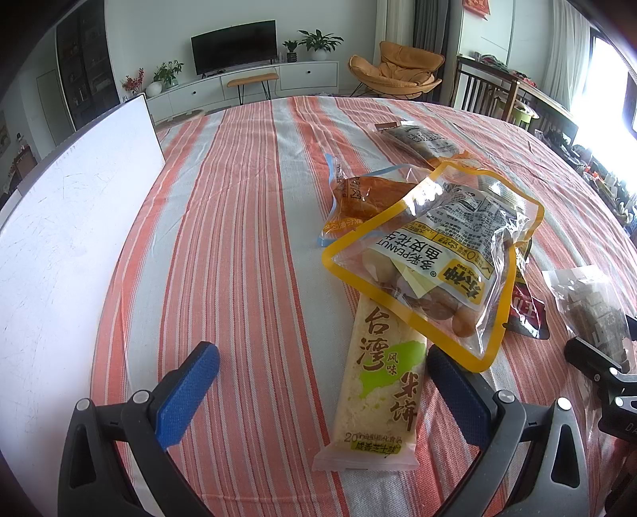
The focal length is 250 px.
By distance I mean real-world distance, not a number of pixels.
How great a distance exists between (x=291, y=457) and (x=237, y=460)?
0.025 m

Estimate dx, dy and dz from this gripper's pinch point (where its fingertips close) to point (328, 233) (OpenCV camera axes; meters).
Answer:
(0.005, -0.059, 0.022)

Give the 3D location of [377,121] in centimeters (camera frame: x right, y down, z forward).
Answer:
(8.0, -21.3, 29.3)

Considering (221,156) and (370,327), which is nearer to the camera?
(370,327)

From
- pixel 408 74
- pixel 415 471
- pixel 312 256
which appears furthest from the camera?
pixel 408 74

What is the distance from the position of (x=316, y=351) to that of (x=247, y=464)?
6.6cm

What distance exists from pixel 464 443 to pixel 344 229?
139 mm

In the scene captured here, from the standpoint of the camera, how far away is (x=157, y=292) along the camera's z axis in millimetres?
133

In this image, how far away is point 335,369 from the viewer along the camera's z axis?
0.356 ft

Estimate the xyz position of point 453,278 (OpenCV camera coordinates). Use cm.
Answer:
(5.6, 0.3, 9.4)

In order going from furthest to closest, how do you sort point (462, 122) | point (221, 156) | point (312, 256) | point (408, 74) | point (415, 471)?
point (408, 74)
point (462, 122)
point (221, 156)
point (312, 256)
point (415, 471)

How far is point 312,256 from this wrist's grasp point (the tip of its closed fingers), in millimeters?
48

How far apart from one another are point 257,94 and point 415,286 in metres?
2.677

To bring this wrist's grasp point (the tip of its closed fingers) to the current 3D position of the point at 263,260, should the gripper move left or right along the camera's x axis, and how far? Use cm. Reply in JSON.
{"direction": "left", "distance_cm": 3.5}

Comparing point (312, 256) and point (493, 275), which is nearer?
point (493, 275)

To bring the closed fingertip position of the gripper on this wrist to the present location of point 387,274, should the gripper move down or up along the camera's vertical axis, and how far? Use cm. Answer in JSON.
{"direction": "up", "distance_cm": 3.4}

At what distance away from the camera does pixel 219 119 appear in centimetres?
32.4

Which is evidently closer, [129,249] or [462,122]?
[129,249]

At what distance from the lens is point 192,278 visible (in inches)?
5.48

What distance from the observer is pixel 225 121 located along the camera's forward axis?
31.3cm

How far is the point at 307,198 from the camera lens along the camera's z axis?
0.596 feet

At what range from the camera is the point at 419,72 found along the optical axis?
1.324 meters

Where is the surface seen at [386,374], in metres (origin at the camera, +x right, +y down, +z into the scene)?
(0.027, 0.042, 0.091)

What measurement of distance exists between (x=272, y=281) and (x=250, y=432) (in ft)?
0.269

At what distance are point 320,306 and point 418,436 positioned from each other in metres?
0.084

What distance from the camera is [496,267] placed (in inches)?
3.70

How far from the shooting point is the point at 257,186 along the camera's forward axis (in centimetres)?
19.4
